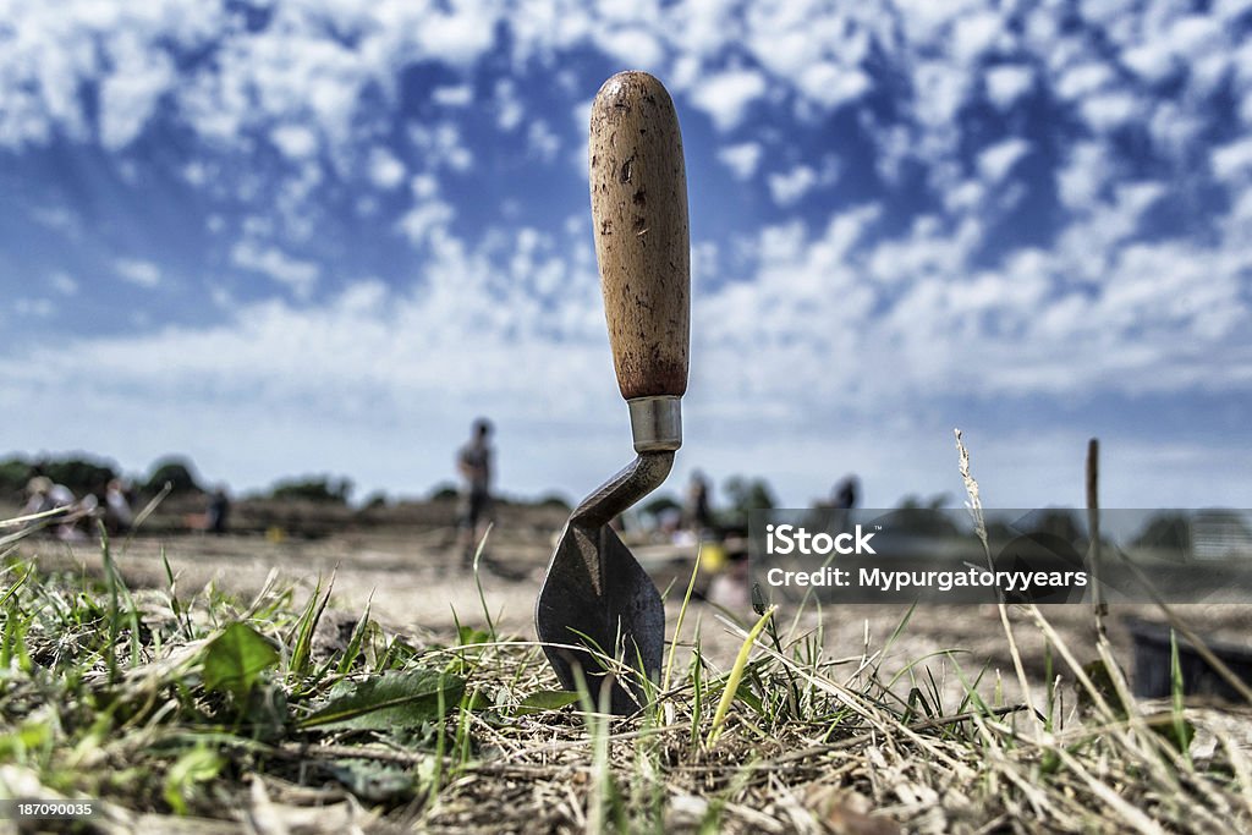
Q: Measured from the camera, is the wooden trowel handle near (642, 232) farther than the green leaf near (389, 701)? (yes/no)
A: Yes
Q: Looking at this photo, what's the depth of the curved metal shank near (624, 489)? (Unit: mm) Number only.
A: 421
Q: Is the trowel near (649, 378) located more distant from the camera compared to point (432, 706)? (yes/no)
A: Yes
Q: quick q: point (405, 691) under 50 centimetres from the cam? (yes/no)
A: Yes
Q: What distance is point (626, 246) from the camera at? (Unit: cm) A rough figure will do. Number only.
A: 40
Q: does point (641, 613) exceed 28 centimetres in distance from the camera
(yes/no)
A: Yes
